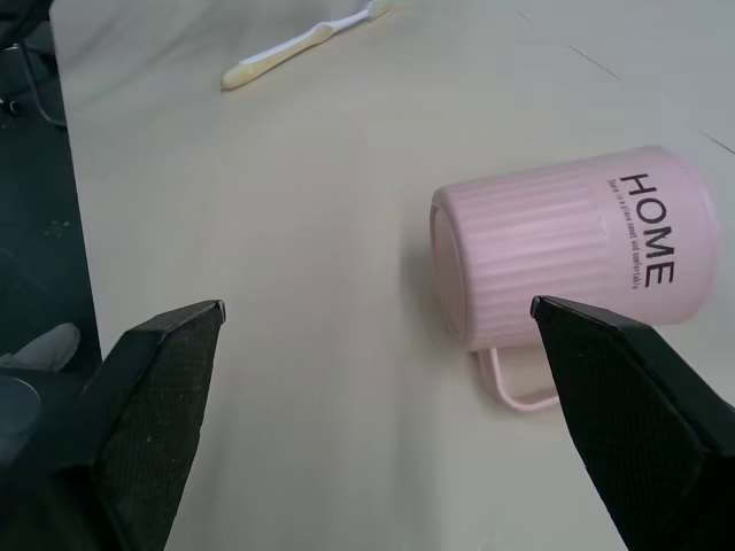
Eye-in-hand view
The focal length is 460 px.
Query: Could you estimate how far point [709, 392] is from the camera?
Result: The camera is 0.063m from point [709, 392].
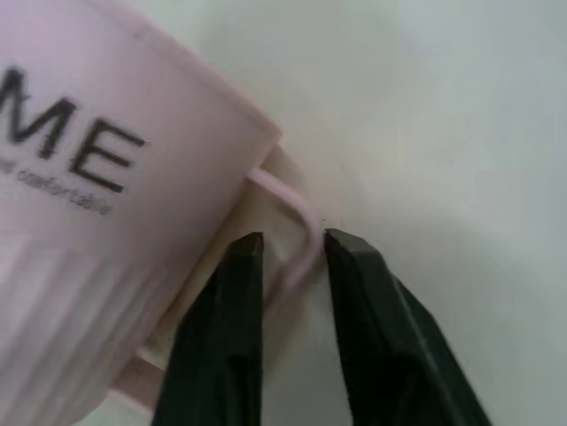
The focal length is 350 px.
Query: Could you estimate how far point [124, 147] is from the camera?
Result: The camera is 0.065m from point [124, 147].
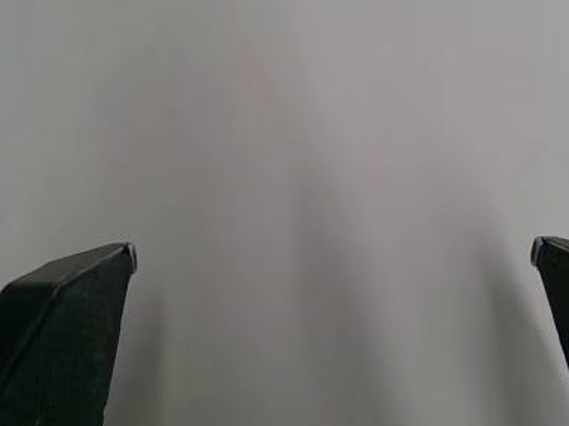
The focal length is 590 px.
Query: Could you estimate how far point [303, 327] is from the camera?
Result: The camera is 0.123m from point [303, 327].
